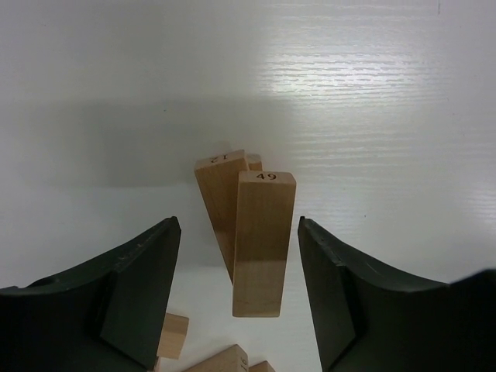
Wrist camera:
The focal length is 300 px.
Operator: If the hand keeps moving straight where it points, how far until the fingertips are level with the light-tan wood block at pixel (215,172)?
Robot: about 16 millimeters
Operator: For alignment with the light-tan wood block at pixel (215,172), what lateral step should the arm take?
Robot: 10 millimeters to the left
